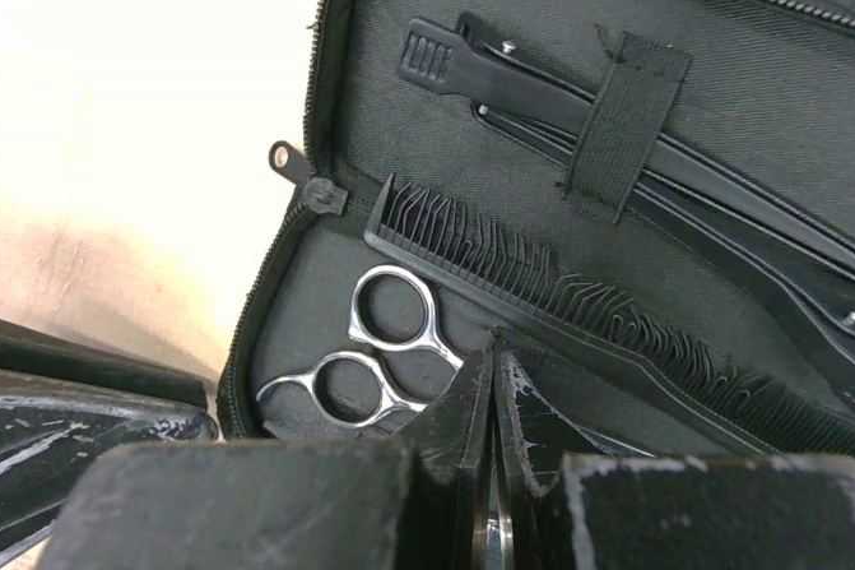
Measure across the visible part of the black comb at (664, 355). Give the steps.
True span ~ 2.0 cm
Edge pixels: (641, 396), (678, 331)
Span in the image = sqrt((678 - 641)**2 + (396 - 331)**2) = 75 px
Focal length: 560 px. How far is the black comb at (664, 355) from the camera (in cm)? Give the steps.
Depth = focal length * true span / span in the image = 560 * 2.0 / 75 = 14.9 cm
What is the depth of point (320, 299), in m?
0.171
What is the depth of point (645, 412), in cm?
15.1
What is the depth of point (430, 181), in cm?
15.6
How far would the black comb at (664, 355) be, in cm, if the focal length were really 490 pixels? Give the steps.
Depth = focal length * true span / span in the image = 490 * 2.0 / 75 = 13.1 cm
